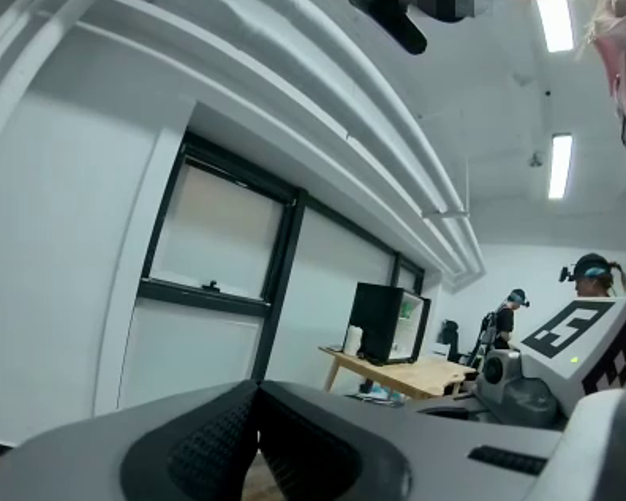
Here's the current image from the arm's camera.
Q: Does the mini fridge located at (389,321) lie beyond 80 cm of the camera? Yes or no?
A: yes
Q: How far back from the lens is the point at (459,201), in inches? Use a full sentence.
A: The point at (459,201) is at a depth of 75.5 in.
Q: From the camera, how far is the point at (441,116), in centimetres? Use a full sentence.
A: The point at (441,116) has a depth from the camera of 245.7 cm.
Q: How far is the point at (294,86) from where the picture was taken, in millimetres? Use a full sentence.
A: The distance from the camera to the point at (294,86) is 1008 mm.
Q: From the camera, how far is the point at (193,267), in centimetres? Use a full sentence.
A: The camera sees the point at (193,267) at a depth of 122.6 cm.
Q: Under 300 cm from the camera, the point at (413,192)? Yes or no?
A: yes
